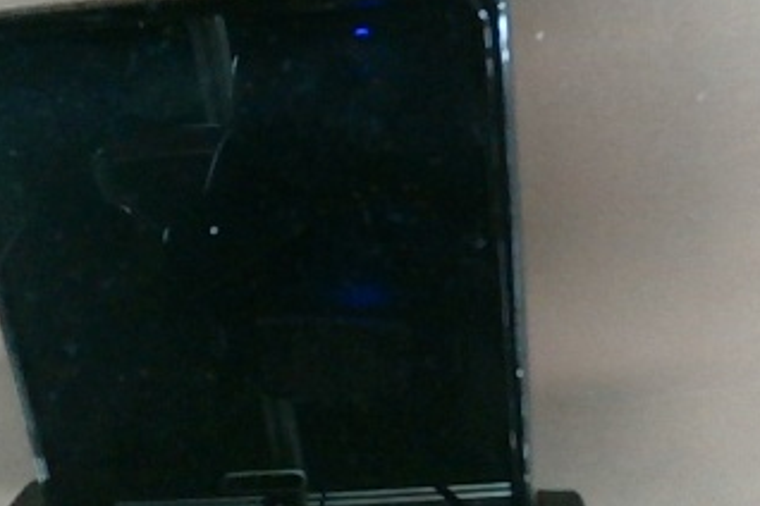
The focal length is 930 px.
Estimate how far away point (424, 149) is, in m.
0.117
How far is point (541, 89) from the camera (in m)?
0.148
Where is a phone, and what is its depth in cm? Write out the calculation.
Position in the image: (242, 204)
Opposite edges: (20, 384), (521, 357)
Span in the image = sqrt((521 - 20)^2 + (384 - 357)^2) = 502 px
Physical span ≈ 7.0 cm
Depth = focal length * physical span / span in the image = 930 * 7.0 / 502 = 13.0 cm
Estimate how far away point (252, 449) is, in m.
0.130
